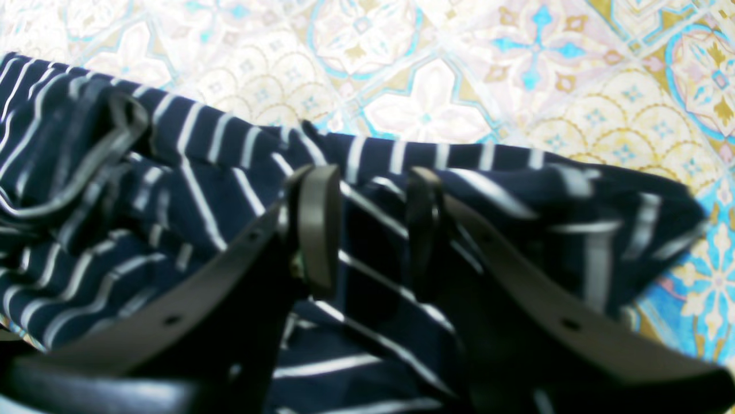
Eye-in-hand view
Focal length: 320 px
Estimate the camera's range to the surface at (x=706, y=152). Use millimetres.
Roughly 186 millimetres
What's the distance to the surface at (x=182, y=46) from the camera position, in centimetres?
Roughly 24.8 centimetres
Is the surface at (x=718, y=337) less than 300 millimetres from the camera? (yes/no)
Yes
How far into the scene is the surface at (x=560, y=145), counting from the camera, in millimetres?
Roughly 196 millimetres
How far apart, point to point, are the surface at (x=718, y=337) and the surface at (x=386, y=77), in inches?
Roughly 9.7 inches
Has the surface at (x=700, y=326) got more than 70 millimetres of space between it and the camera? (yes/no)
Yes
